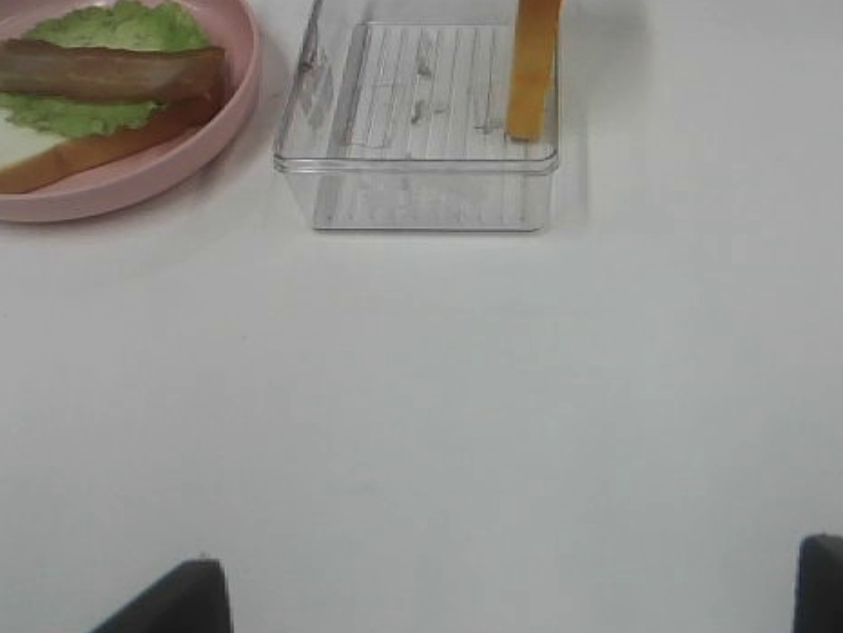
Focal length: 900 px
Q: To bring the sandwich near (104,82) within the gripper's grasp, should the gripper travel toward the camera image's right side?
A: No.
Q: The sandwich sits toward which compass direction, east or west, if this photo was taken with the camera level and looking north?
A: West.
